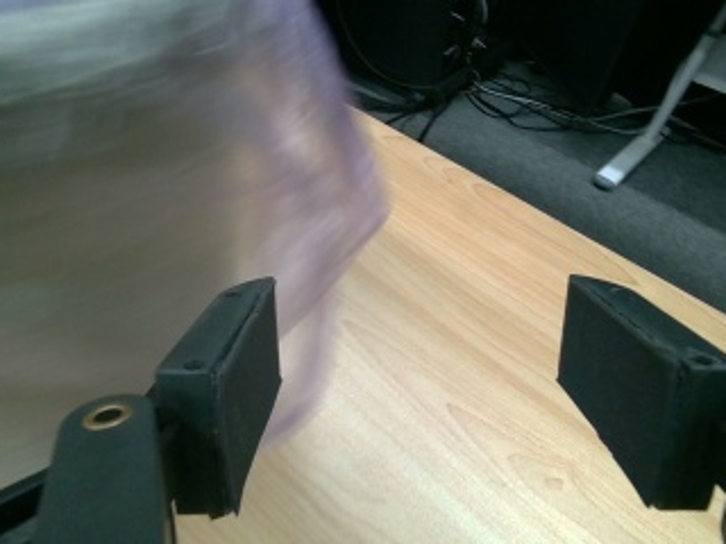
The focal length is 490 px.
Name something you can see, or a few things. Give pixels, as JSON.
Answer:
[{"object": "bag", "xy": [123, 193]}]

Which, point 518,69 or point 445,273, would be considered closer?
point 445,273

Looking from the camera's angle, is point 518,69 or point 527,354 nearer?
point 527,354

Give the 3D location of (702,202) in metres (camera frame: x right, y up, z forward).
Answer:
(1.070, 0.218, 1.518)

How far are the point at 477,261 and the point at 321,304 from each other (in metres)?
0.112

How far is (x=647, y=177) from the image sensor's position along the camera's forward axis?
5.175 feet

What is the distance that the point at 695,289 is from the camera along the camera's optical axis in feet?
4.145

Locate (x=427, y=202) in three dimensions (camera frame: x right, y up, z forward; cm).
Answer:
(4.9, 5.2, 36.8)

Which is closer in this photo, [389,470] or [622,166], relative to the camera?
[389,470]

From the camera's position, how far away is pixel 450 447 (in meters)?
0.244

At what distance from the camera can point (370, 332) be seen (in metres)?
0.286

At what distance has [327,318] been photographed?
0.953ft

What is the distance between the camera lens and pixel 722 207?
1510 millimetres

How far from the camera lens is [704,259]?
1.343 metres

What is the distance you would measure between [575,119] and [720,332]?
1672 millimetres

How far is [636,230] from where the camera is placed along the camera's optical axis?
1400 mm

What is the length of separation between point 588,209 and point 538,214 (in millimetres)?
1205

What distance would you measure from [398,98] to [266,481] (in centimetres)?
163.2
